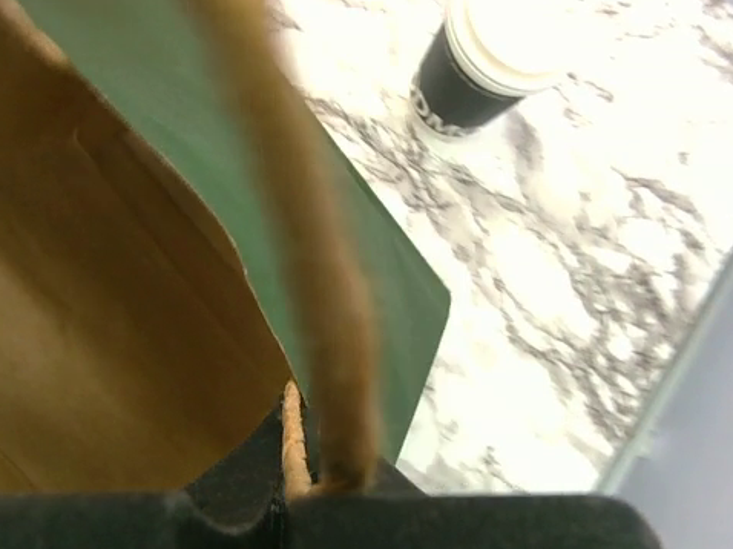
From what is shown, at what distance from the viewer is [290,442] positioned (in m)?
0.100

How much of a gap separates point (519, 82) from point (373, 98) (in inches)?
5.14

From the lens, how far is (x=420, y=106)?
46.0 centimetres

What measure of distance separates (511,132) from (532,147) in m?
0.022

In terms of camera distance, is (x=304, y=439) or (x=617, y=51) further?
(x=617, y=51)

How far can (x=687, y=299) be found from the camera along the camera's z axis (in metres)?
0.529

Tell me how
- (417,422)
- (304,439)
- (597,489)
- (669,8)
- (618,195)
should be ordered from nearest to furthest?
1. (304,439)
2. (417,422)
3. (597,489)
4. (618,195)
5. (669,8)

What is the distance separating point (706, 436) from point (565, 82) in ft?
1.035

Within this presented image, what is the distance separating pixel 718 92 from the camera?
0.592 m

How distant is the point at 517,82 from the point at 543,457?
10.68 inches

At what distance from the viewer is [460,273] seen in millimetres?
467

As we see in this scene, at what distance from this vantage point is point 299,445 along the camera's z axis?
0.323 ft

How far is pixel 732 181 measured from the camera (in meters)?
0.574

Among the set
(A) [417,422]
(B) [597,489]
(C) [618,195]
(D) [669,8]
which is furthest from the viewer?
(D) [669,8]

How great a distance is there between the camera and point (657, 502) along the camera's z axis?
1.544ft

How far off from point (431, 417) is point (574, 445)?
0.122 meters

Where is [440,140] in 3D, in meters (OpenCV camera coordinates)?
(0.058, -0.105, 0.485)

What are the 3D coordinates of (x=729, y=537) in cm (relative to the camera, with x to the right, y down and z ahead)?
(24.8, 18.0, 40.9)

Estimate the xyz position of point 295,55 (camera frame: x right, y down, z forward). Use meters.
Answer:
(-0.054, -0.164, 0.462)

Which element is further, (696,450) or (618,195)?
(618,195)

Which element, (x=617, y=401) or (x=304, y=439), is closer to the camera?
(x=304, y=439)

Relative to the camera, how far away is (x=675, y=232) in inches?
21.26

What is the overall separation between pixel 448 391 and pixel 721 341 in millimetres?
262
